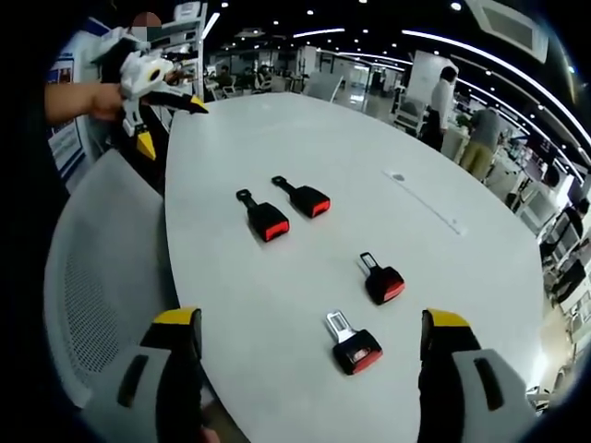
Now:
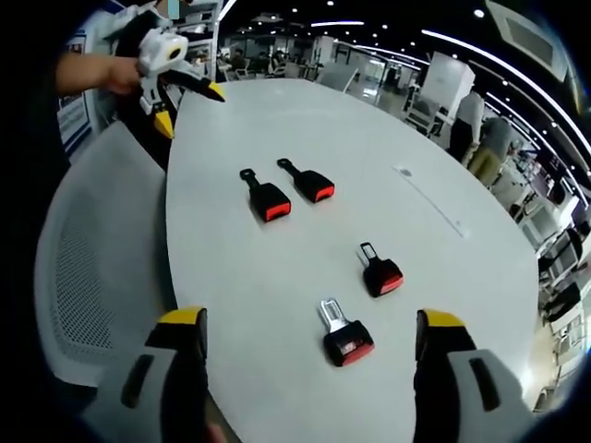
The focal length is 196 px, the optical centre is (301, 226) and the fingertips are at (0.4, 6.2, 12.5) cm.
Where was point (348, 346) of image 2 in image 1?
[358, 355]
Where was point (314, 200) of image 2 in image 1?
[311, 216]
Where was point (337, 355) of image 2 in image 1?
[347, 364]
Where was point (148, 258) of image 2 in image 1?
[153, 287]
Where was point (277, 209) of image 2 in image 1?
[276, 228]
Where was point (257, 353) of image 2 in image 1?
[268, 368]
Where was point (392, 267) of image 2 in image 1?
[394, 274]
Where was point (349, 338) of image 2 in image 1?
[358, 346]
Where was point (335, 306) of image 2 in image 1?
[341, 318]
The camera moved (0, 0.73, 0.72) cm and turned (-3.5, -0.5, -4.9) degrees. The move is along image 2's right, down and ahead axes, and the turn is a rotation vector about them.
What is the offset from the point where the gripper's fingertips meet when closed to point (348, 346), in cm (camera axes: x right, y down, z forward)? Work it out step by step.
In image 1: (358, 355)
Lens distortion: too large to triangulate
Depth ~ 18.6 cm
Right of the camera ~ 5.3 cm
Down from the camera ~ 13.6 cm
From the fingertips = (right, down, depth) - fingertips = (5.3, 13.6, 18.6) - (0.4, 6.2, 12.5) = (4.9, 7.4, 6.1) cm
If I closed now, would that point be between the fingertips? no
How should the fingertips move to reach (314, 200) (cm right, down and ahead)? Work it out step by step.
In image 1: (311, 216)
Lens distortion: small
With the camera's turn undone = (311, 216) rotated by (3.5, 0.5, 4.9) degrees = (314, 205)
Shift in y = 205 - 200 = 5 px, too small to triangulate
Depth ~ 35.3 cm
Right of the camera = (x - centre x) * depth / focal length = (314 - 301) * 35.3 / 196 = 2.3 cm
Down from the camera = (y - centre y) * depth / focal length = (200 - 226) * 35.3 / 196 = -4.7 cm
From the fingertips = (right, down, depth) - fingertips = (2.3, -4.7, 35.3) - (0.4, 6.2, 12.5) = (1.9, -10.9, 22.8) cm
If I closed now, would that point be between the fingertips? no
